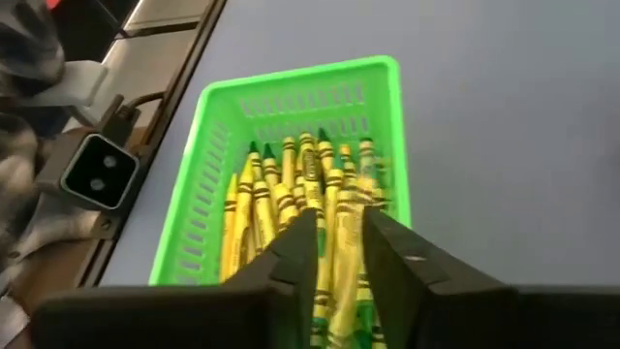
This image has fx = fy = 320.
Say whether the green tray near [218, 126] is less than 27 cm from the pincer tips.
yes
